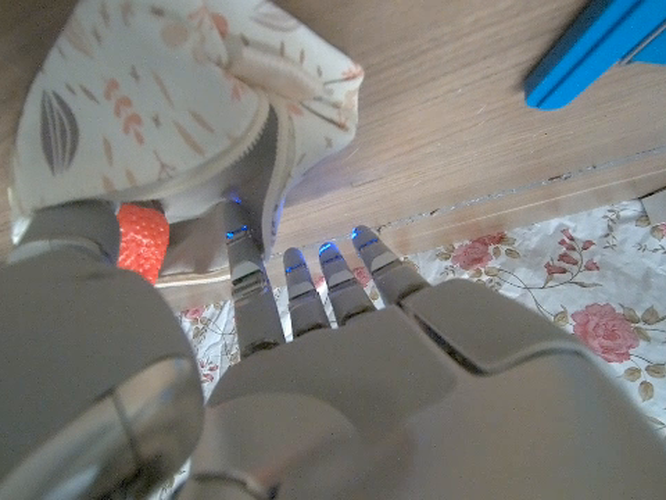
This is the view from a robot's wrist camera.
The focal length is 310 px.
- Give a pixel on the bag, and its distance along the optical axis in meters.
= [182, 111], 0.079 metres
